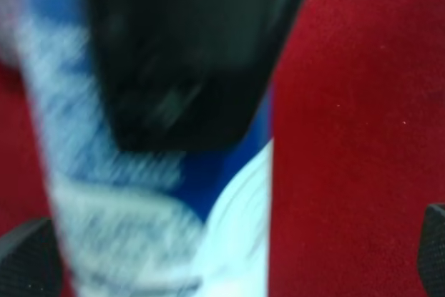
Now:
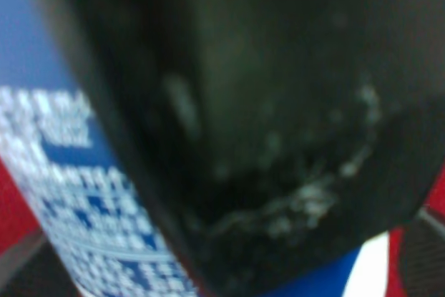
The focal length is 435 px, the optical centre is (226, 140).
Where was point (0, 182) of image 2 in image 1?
[15, 188]
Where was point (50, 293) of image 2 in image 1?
on the gripper
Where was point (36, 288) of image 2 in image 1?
on the gripper
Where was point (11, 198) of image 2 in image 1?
[24, 203]
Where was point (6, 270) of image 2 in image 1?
on the gripper
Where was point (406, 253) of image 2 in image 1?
on the gripper
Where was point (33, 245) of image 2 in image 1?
on the gripper
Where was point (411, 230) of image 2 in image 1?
on the gripper
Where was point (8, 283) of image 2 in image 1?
on the gripper
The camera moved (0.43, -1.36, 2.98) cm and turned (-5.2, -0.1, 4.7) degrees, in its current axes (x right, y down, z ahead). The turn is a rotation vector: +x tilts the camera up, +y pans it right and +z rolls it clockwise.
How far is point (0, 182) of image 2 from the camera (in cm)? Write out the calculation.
In image 1: (15, 188)
Lens distortion: small
With the camera's turn undone = (15, 188) rotated by (5.2, 0.1, -4.7) degrees = (21, 165)
Parallax in x = 21 − 0 = 21 px
Pixels from centre = 21 − 226 = -205 px
Depth = (focal length × move right − pixels from centre × move ahead) ÷ parallax = (435 × 0.43 − (-205) × 2.98) ÷ 21 = (187.05 − (-610.9)) ÷ 21 = 797.95 ÷ 21 = 38.0 cm
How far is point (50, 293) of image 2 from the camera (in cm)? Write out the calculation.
In image 1: it moves with the camera, so can't triangulate
Depth by eye ≈ 10.2 cm
